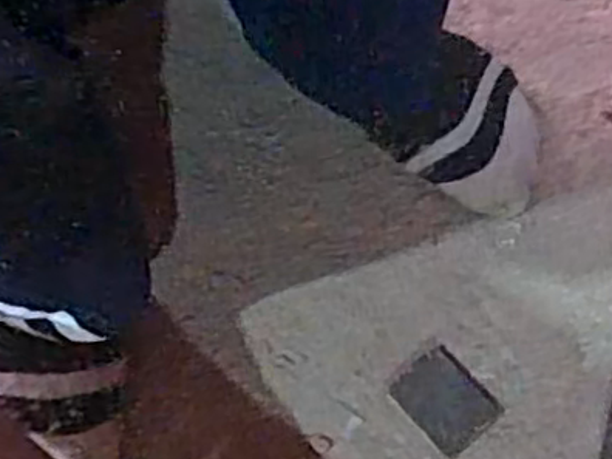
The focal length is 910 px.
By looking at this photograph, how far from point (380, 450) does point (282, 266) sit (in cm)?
12.0

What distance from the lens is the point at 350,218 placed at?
0.535m

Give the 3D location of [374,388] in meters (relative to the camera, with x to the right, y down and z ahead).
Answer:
(0.037, 0.083, 0.479)

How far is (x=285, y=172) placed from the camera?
0.557 meters

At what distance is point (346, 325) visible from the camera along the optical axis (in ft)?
1.637

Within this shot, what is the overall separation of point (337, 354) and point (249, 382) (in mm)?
46

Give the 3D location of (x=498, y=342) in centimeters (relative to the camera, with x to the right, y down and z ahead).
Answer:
(10.4, 6.2, 48.6)

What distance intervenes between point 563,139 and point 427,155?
0.092m

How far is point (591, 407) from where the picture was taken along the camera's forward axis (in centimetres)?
45.9

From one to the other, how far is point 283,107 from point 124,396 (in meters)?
0.193

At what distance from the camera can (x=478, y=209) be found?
0.517 meters

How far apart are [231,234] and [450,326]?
0.137 m

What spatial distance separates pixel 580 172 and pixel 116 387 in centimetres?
28.0

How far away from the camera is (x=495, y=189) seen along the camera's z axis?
0.512m

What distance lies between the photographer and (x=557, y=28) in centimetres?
58.4

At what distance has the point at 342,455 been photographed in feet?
1.527

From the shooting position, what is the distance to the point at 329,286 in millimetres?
513

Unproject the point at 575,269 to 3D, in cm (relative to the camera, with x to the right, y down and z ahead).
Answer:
(15.3, 2.3, 50.1)
